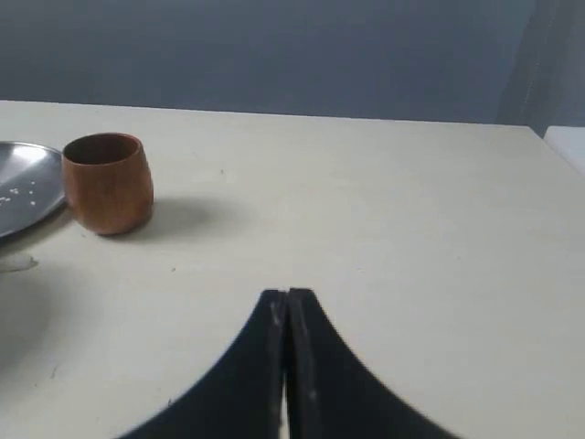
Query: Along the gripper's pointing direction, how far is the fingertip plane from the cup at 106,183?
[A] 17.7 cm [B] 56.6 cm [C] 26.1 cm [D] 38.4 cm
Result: [C] 26.1 cm
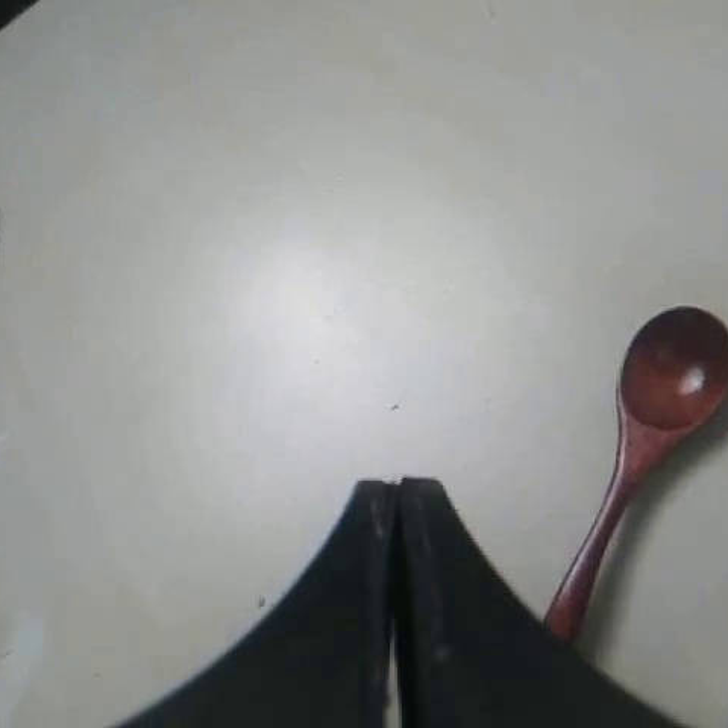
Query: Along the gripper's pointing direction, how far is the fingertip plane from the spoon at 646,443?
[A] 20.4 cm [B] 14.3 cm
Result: [B] 14.3 cm
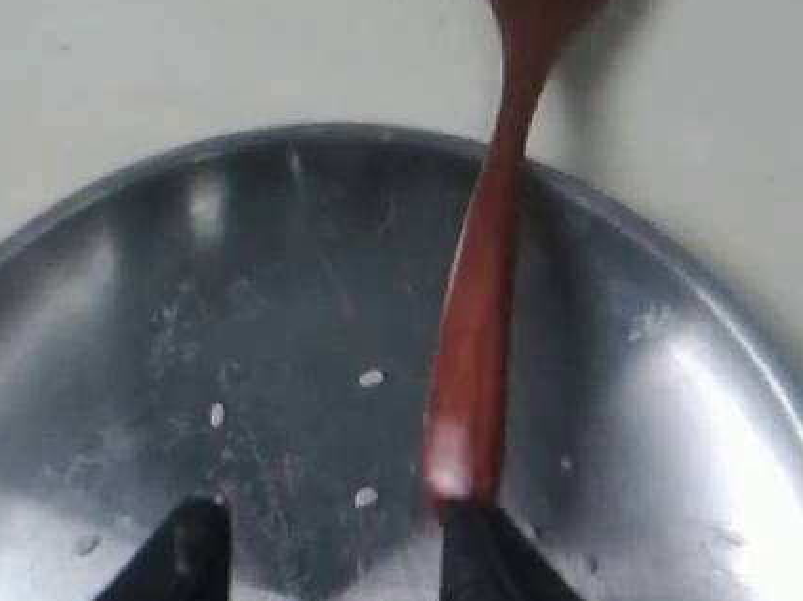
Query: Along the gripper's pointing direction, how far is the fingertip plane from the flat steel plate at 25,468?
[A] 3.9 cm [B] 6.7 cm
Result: [B] 6.7 cm
